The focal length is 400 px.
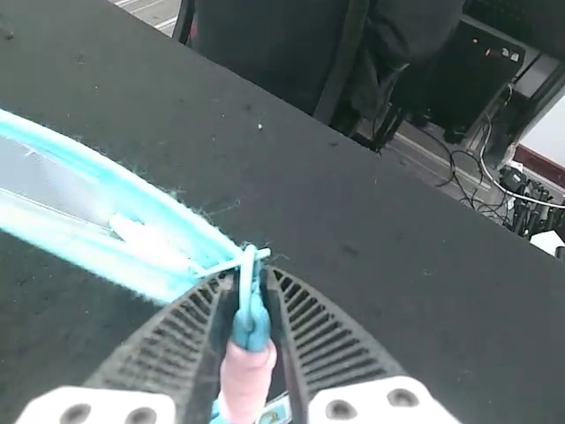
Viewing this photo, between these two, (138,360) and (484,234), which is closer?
(138,360)

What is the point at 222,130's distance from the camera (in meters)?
0.39

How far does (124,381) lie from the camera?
8.2cm

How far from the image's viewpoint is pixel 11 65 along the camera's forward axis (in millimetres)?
391

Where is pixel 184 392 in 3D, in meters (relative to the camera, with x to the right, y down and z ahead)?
(-0.021, 0.036, 0.081)

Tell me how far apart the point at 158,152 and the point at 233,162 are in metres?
0.07

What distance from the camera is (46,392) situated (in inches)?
9.76

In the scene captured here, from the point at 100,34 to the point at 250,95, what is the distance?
0.18 metres

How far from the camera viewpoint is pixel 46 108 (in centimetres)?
36.9

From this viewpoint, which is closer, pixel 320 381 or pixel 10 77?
pixel 320 381

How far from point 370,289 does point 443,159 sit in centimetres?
120.5

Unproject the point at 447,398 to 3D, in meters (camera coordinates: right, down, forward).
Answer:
(0.115, 0.137, 0.294)

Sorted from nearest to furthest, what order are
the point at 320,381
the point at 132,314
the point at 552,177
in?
the point at 320,381 → the point at 132,314 → the point at 552,177

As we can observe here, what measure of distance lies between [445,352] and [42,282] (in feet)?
1.00

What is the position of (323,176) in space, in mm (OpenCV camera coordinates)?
(32, -35, 385)

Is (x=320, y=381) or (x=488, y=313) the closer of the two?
(x=320, y=381)

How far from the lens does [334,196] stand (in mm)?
374

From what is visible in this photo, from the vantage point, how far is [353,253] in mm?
345

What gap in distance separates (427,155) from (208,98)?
1145mm

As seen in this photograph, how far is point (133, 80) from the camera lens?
0.41m

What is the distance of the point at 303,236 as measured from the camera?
344 millimetres

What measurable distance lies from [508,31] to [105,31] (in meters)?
1.23

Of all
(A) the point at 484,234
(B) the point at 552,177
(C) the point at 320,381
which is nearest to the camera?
(C) the point at 320,381
